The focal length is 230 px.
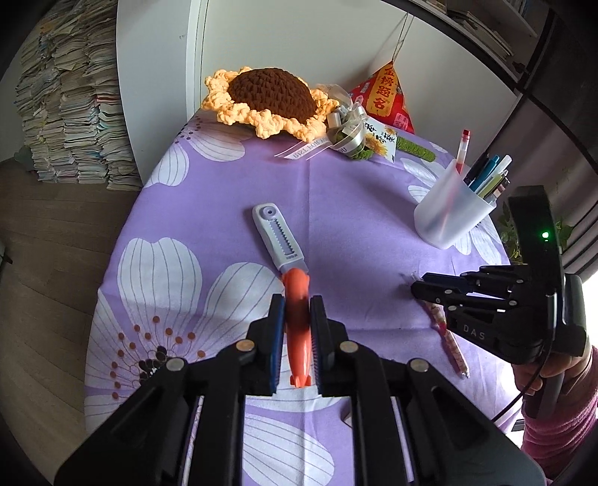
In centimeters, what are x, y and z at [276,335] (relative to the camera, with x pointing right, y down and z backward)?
(-0.9, 3.4, -8.2)

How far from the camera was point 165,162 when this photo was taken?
0.230 metres

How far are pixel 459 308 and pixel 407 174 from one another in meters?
0.260

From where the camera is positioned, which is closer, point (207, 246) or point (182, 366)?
point (182, 366)

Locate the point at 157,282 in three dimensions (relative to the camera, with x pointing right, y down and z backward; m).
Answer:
(-0.116, 0.031, -0.158)

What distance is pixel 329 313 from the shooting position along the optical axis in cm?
18.2

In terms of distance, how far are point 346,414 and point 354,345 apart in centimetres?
11.5

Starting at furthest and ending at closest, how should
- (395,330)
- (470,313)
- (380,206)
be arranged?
(380,206) → (395,330) → (470,313)

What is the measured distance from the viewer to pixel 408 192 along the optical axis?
0.307 meters

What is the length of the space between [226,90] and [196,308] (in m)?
0.290

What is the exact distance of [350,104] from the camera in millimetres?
294

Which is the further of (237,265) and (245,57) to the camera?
(245,57)

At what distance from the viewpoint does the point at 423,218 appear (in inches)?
10.04

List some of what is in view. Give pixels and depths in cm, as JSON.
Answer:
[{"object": "orange marker", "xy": [298, 329], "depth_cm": 11.2}]

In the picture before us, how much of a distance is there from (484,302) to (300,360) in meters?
0.140

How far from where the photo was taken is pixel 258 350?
0.074 meters

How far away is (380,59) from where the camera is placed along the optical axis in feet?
1.459

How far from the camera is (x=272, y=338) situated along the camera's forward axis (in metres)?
0.079
